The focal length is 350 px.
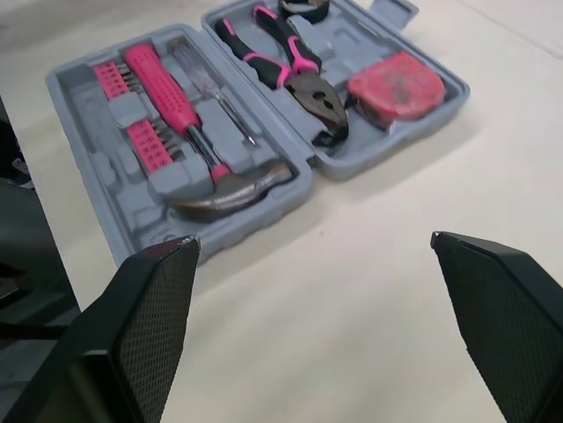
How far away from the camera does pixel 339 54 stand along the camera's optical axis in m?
0.275

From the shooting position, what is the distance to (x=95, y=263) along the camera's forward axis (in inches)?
7.85

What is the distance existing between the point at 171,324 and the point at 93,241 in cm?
15.9

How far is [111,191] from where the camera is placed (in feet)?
0.697

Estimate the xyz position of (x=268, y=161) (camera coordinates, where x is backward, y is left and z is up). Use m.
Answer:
(-0.222, 0.010, 0.032)

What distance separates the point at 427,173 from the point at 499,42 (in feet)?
0.566

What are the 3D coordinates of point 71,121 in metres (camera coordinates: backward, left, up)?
(-0.235, 0.148, 0.062)

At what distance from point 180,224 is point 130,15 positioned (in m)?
0.259

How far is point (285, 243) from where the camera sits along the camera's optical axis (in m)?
0.202

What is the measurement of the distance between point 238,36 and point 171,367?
28.8cm

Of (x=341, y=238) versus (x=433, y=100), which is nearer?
(x=341, y=238)

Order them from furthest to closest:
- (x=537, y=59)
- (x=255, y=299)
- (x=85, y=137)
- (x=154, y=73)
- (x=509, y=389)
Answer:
(x=537, y=59) > (x=154, y=73) > (x=85, y=137) > (x=255, y=299) > (x=509, y=389)

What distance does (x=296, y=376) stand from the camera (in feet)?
0.544

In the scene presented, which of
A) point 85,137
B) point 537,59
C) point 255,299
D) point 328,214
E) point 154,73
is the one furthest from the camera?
point 537,59

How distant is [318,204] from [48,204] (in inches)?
6.93

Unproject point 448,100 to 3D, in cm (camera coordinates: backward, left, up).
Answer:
(-24.2, -11.5, 7.9)

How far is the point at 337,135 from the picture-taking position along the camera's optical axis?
0.748ft

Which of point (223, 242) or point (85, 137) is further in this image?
point (85, 137)

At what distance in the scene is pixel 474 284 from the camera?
81 mm

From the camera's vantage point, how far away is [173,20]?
0.331m

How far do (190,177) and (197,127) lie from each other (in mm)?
47

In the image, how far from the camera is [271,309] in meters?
0.182

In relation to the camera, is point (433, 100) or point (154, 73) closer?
point (433, 100)
